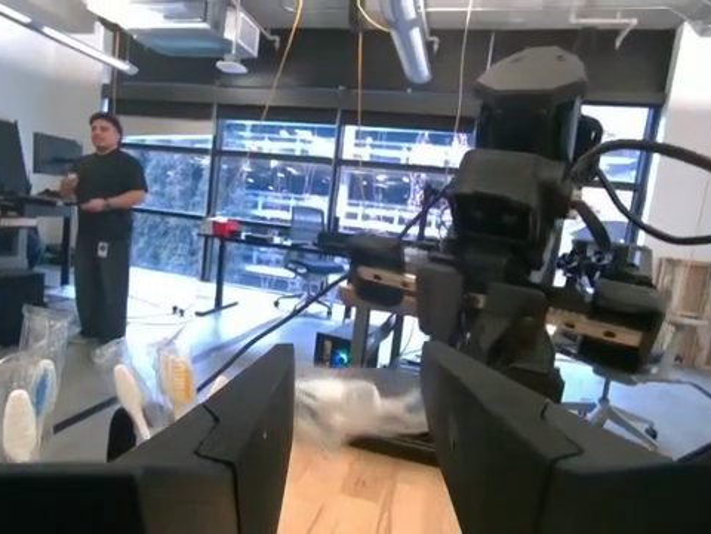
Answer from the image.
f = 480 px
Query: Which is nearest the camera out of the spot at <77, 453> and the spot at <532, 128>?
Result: The spot at <532, 128>.
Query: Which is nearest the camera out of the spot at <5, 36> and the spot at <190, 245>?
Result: The spot at <5, 36>.
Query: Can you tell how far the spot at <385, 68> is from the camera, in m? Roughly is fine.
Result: 4.6 m.
